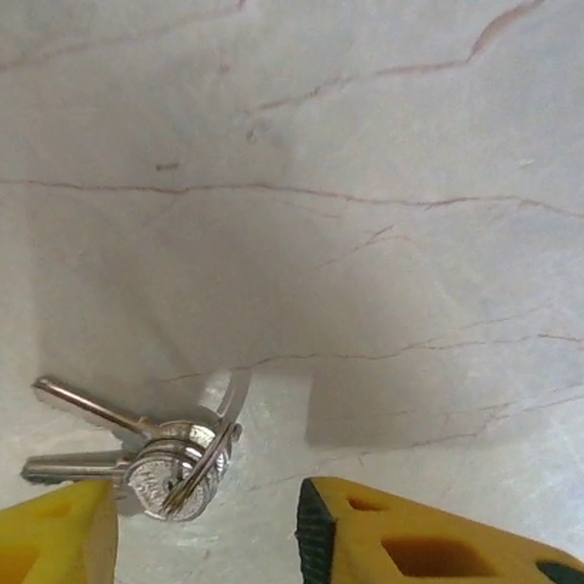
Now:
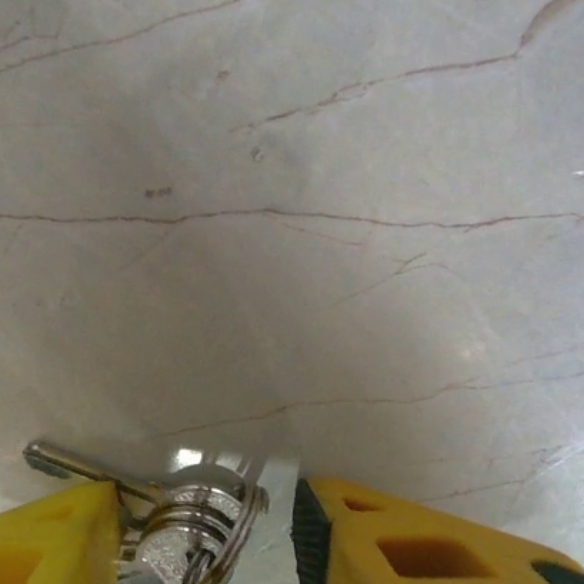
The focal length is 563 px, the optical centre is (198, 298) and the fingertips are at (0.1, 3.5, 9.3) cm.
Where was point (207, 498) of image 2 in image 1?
[191, 433]
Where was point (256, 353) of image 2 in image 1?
[244, 310]
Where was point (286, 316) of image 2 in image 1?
[271, 278]
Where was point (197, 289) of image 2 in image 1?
[197, 251]
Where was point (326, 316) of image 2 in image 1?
[306, 279]
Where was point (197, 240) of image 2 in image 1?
[198, 209]
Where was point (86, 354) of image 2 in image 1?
[99, 305]
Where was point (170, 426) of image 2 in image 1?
[169, 373]
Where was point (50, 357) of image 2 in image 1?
[68, 307]
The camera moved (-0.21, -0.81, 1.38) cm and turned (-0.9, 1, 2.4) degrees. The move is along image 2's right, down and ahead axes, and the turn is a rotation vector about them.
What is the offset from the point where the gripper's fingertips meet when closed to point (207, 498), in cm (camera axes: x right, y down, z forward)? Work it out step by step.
In image 1: (191, 433)
Lens distortion: small
Corrected for the turn = (191, 433) rotated by (0.9, -1, -2.4) degrees = (187, 424)
Shift in y = 424 - 498 = -74 px
Pixels from centre = 424 - 298 = 126 px
Depth = (focal length * move down - pixels from centre * move ahead) / shift = (563 * (-0.81) - 126 * 1.38) / (-74) = (-456.03 - 173.88) / (-74) = -629.91 / (-74) = 8.5 cm
Right of the camera = (x - centre x) * depth / focal length = (207 - 198) * 8.5 / 563 = 0.1 cm
Down from the camera = (y - centre y) * depth / focal length = (498 - 298) * 8.5 / 563 = 3.0 cm
Offset = (right, down, depth) - fingertips = (0.1, 3.0, 8.5) - (0.1, 3.5, 9.3) = (0.0, -0.5, -0.8) cm
Is that point where the fingertips would close? yes
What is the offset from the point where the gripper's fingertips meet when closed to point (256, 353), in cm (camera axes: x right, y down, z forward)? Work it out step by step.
In image 1: (244, 310)
Lens distortion: small
Corrected for the turn = (244, 310) rotated by (0.9, -1, -2.4) degrees = (234, 299)
Shift in y = 299 - 353 = -54 px
Pixels from centre = 299 - 298 = 1 px
Depth = (focal length * move down - pixels from centre * move ahead) / shift = (563 * (-0.81) - 1 * 1.38) / (-54) = (-456.03 - 1.38) / (-54) = -457.41 / (-54) = 8.5 cm
Right of the camera = (x - centre x) * depth / focal length = (256 - 198) * 8.5 / 563 = 0.9 cm
Down from the camera = (y - centre y) * depth / focal length = (353 - 298) * 8.5 / 563 = 0.8 cm
Offset = (right, down, depth) - fingertips = (0.9, 0.8, 8.5) - (0.1, 3.5, 9.3) = (0.8, -2.7, -0.8) cm
Is that point where the fingertips would close? no
